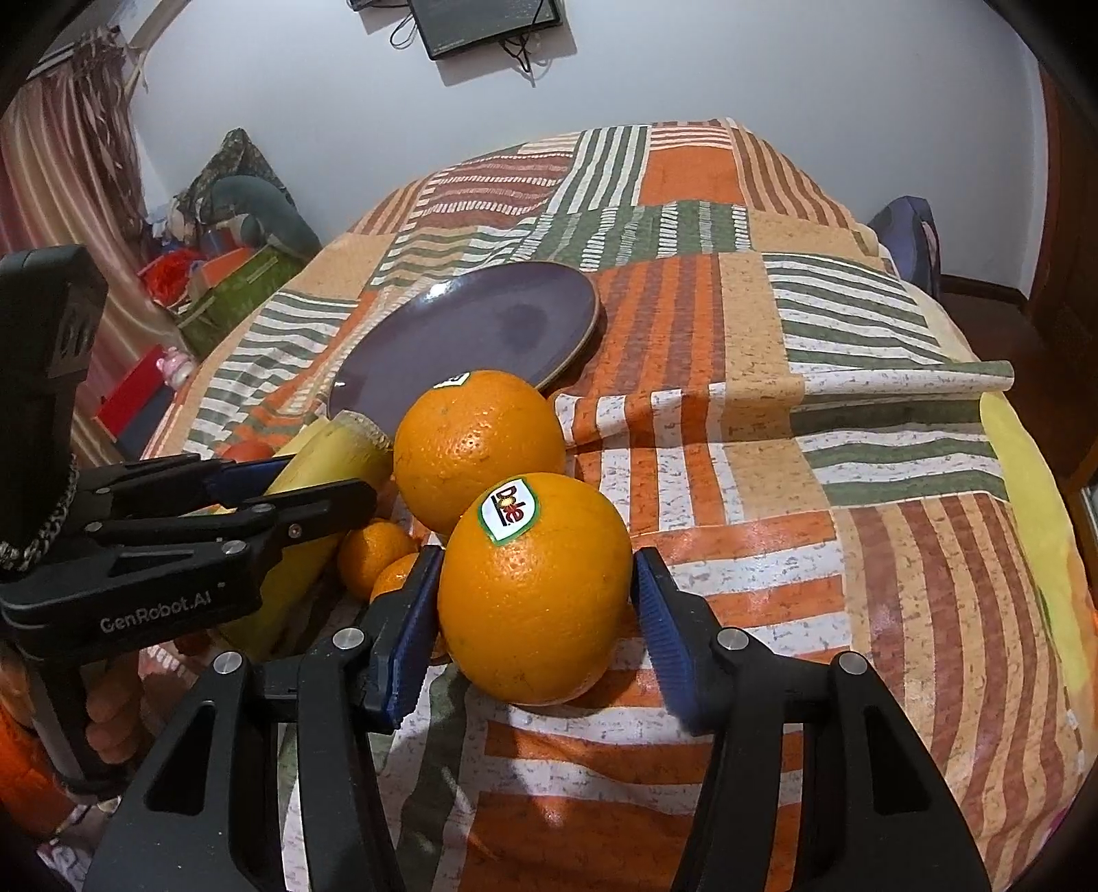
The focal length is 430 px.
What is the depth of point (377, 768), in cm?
9.9
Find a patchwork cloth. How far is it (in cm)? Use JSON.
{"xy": [772, 407], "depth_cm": 15.9}
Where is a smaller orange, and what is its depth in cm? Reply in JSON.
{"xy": [368, 549], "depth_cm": 14.9}
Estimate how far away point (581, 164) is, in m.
0.474
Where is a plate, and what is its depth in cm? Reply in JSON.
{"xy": [523, 320], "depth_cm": 27.4}
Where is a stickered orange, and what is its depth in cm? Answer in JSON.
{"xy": [539, 558], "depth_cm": 9.1}
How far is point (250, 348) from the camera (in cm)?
38.2
